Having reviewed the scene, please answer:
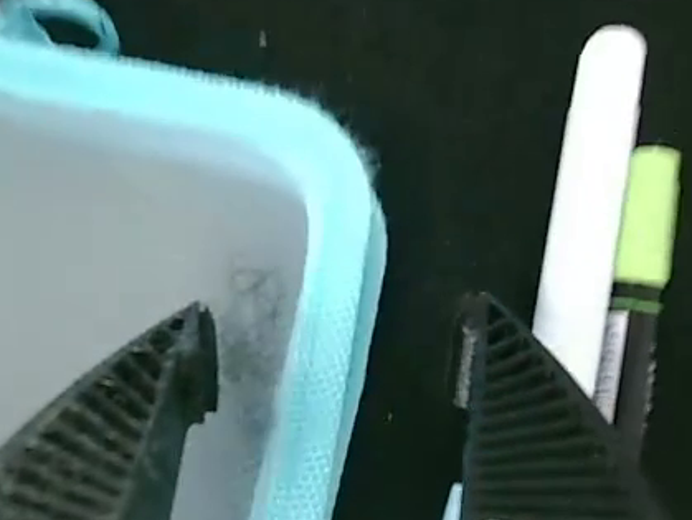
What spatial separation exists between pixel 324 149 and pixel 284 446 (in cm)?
6.0

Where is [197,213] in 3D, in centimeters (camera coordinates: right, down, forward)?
(-3.4, -1.1, 16.7)

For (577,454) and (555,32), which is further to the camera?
(555,32)

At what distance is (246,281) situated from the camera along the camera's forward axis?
0.165 meters

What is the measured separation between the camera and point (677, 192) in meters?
0.162

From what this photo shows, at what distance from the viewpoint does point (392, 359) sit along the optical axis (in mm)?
160

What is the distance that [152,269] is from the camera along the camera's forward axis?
0.166 metres

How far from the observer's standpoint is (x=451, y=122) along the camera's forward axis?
162mm

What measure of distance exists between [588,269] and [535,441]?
2.31 inches

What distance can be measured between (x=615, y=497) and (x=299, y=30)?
11.5 cm

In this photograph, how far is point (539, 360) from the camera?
0.395 feet

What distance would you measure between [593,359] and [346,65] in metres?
0.080

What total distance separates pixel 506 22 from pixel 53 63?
9.7 cm

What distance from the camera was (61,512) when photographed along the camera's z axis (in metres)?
0.087

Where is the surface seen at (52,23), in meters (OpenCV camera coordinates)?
(-0.068, -0.054, 0.166)

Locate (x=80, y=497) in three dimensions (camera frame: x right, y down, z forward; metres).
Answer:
(-0.032, 0.029, 0.090)

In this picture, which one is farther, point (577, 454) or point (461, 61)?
point (461, 61)

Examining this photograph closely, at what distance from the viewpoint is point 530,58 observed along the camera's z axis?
16.2cm

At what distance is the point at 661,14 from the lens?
0.163 meters

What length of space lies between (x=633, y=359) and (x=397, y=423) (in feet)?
0.159
